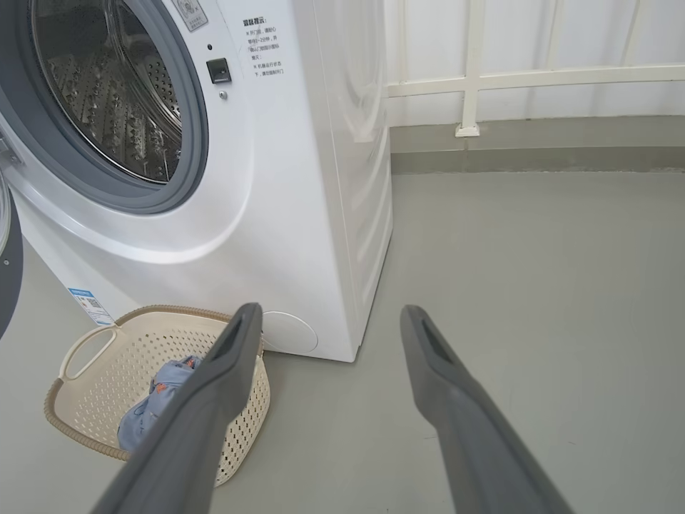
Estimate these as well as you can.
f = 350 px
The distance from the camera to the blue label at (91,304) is 677mm.
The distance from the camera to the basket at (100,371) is 527mm.
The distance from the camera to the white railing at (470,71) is 1018mm.
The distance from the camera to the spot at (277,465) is 482mm.
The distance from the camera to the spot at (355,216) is 516mm.
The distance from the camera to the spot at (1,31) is 386mm.
